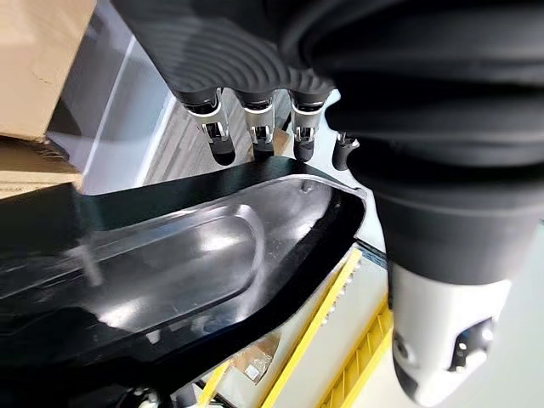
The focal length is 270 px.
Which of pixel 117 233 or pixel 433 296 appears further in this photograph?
pixel 117 233

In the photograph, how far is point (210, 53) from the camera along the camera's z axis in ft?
0.238

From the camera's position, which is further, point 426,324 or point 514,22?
point 426,324

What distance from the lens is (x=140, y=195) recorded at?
4.46 inches

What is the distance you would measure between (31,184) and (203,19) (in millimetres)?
391

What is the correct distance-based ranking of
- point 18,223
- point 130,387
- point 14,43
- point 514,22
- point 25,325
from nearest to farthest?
point 514,22 → point 18,223 → point 25,325 → point 130,387 → point 14,43

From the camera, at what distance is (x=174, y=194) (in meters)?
0.119

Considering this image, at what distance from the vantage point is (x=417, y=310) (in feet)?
0.219

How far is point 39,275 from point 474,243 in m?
0.129

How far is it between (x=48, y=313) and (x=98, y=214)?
71 millimetres

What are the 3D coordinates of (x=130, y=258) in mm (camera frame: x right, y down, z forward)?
(-72, 19, 131)

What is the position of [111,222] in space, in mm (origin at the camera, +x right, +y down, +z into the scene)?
(-61, 1, 98)

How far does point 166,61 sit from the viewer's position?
78 millimetres

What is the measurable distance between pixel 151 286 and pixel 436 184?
15.0 cm

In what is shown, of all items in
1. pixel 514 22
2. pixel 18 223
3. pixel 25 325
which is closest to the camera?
pixel 514 22

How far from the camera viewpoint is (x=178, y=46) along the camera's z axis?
0.232 ft

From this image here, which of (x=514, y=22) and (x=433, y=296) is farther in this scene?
(x=433, y=296)

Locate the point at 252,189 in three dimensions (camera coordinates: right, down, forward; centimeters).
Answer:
(-1.3, -1.4, 12.9)

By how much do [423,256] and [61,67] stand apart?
448 millimetres

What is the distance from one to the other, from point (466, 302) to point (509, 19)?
0.172 feet

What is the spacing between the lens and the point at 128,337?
0.550ft

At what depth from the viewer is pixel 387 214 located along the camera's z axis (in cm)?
6.4

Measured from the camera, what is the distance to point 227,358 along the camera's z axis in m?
0.206
